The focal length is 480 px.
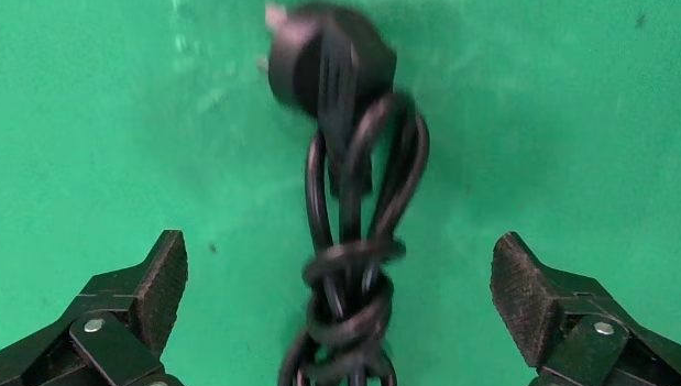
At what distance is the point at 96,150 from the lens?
0.624 feet

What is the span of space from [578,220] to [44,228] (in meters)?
0.224

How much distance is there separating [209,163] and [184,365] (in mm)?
104

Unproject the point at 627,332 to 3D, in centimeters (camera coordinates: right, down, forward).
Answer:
(6.3, 3.1, 10.6)

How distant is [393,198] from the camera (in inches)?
6.66

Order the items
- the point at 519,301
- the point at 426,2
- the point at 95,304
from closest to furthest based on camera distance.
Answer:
the point at 95,304 < the point at 519,301 < the point at 426,2

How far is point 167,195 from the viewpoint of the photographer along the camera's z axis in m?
0.195

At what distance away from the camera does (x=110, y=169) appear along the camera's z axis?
0.193 m

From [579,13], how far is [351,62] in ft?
0.278

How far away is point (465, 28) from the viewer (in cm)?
17.3

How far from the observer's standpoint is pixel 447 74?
0.177 m

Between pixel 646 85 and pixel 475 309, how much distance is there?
0.106m

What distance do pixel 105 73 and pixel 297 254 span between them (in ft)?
0.342

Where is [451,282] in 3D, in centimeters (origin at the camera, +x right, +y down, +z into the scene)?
(4.7, 3.8, 20.4)

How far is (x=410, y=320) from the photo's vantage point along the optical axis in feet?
0.690

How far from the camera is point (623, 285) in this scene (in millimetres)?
201

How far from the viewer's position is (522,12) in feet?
0.560

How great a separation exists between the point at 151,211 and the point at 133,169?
1.9 centimetres

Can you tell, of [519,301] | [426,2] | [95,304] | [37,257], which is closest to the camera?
[95,304]

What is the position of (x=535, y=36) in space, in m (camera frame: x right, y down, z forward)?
(0.067, -0.054, 0.173)

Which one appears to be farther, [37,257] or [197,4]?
[37,257]

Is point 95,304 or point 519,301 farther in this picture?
point 519,301
